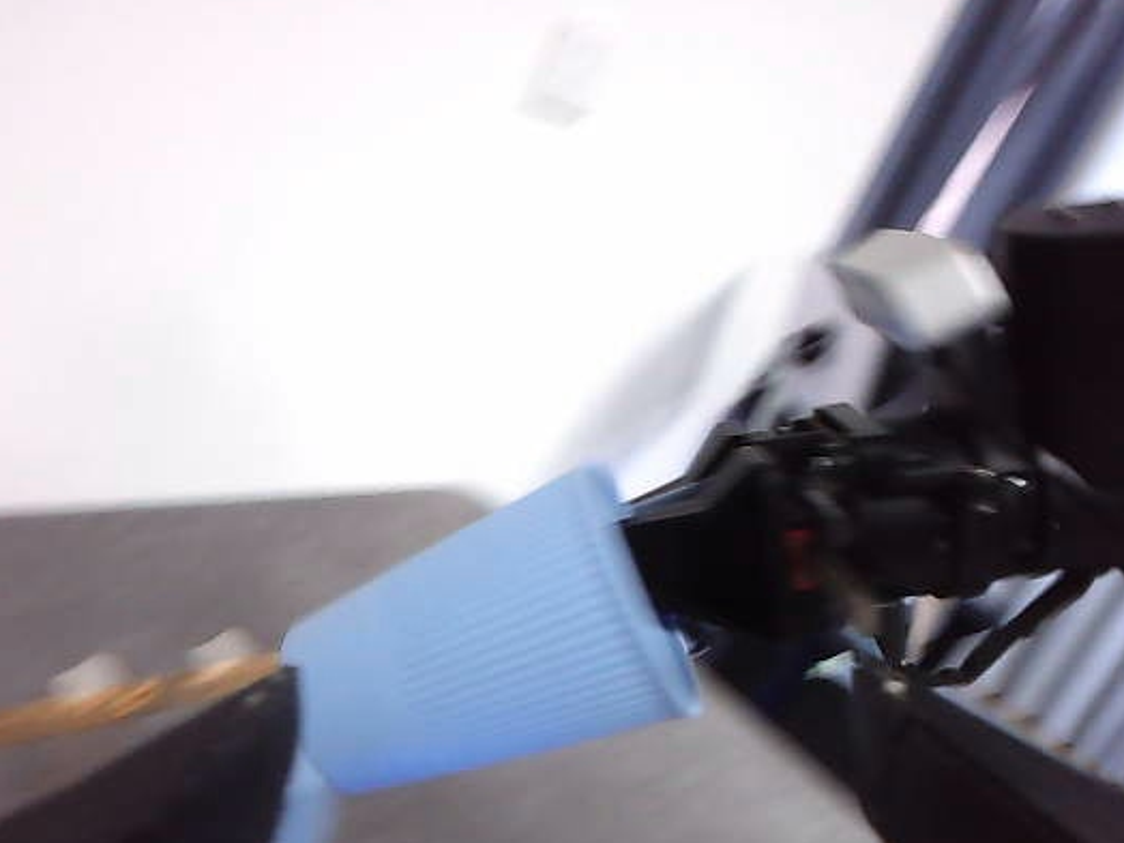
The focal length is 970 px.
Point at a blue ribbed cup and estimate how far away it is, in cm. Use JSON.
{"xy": [515, 640], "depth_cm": 26.5}
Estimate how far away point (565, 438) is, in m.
1.366
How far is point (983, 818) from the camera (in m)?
0.099
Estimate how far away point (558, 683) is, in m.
0.265
